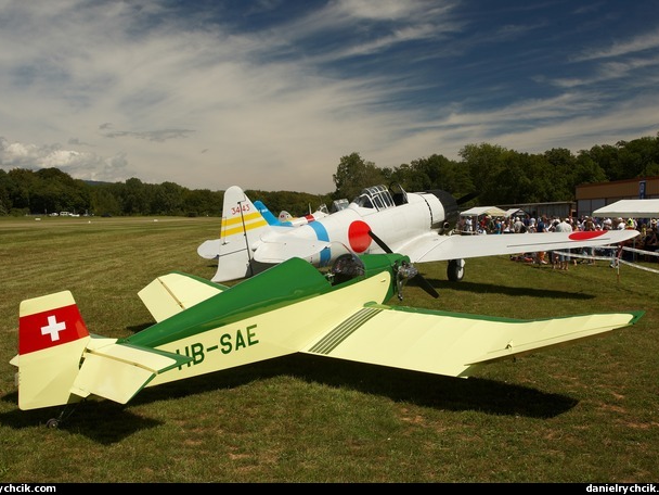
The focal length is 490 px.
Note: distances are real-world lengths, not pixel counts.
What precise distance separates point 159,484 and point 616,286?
1112 centimetres

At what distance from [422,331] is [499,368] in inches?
50.5

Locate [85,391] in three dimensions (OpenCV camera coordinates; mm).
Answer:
(-1908, 1121, 3812)

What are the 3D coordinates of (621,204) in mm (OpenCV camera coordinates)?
(11293, -1654, 19238)

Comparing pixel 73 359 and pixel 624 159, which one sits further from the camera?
pixel 624 159

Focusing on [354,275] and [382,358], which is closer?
[382,358]

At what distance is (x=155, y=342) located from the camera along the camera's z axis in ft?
14.7

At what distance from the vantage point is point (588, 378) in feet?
17.8

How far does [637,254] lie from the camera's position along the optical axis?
17.8 m

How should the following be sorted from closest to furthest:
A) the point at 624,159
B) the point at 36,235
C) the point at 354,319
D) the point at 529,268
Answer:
the point at 354,319
the point at 529,268
the point at 36,235
the point at 624,159

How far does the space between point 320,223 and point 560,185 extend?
71.6m

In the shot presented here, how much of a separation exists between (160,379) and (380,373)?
2473mm

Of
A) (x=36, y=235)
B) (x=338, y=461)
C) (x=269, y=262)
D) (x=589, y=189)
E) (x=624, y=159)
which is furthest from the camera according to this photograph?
(x=624, y=159)

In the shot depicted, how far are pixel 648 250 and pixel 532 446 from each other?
17237 millimetres

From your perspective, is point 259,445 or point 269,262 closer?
point 259,445

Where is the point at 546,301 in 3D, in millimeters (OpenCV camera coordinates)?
(4218, 1043, 9634)

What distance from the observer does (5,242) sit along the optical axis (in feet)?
85.5

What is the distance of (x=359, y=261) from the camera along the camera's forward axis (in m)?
6.40

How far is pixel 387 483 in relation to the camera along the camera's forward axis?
341 cm

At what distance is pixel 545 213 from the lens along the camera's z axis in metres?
56.8

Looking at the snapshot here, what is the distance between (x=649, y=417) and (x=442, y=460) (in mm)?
2123

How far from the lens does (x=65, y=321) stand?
159 inches

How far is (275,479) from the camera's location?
3.49 metres
